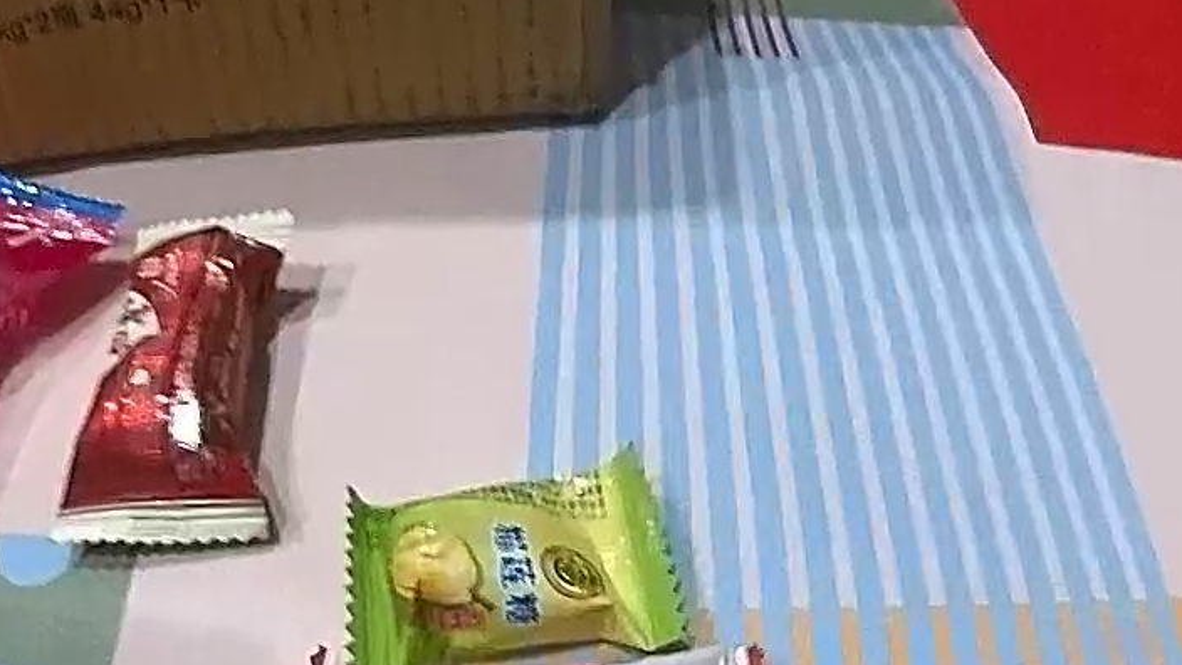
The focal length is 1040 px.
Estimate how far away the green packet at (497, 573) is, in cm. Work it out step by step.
True span ≈ 4.2 cm
Endpoints: (348, 599), (665, 544)
Apparent span = √((665 − 348)² + (599 − 544)²) = 322 px
Distance = focal length × true span ÷ apparent span = 1040 × 4.2 ÷ 322 = 13.6 cm
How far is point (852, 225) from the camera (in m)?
0.191
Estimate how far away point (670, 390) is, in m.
0.165
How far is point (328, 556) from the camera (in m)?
0.146
